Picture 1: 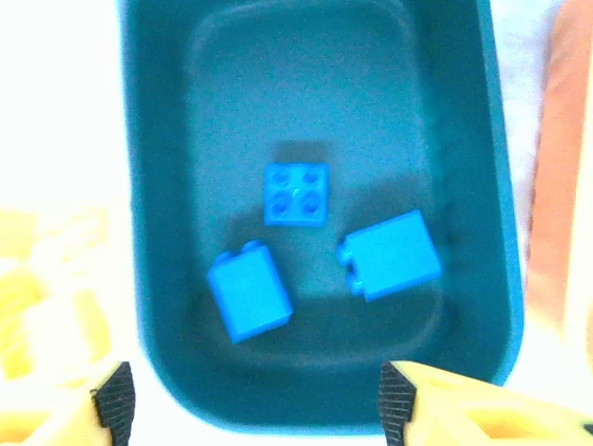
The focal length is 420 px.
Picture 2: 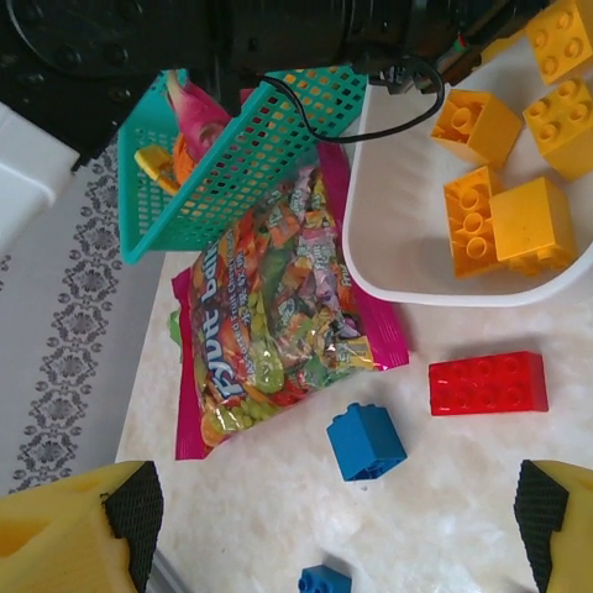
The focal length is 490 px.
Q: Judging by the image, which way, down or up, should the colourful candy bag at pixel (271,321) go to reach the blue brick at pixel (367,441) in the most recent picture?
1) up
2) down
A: 2
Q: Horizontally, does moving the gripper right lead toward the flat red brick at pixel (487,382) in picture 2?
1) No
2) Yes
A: 2
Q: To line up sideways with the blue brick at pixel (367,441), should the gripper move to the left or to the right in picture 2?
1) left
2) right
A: 2
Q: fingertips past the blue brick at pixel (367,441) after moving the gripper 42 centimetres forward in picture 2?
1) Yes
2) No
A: 1
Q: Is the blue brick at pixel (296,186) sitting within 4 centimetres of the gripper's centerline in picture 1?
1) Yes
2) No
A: 1
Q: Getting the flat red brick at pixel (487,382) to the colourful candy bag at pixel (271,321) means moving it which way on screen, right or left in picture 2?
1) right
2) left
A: 2
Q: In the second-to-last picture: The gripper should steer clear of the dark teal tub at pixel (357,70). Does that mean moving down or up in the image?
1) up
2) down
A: 2
